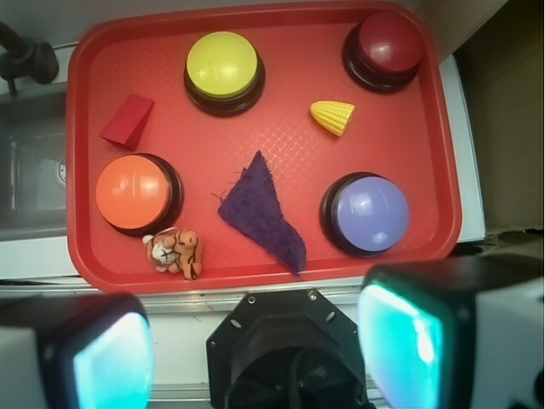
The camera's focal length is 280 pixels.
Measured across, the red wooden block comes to 4 cm.
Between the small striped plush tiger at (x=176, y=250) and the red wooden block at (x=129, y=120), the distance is 16 cm.
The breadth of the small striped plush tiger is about 6 cm.
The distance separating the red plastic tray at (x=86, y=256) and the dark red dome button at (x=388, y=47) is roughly 40 cm.
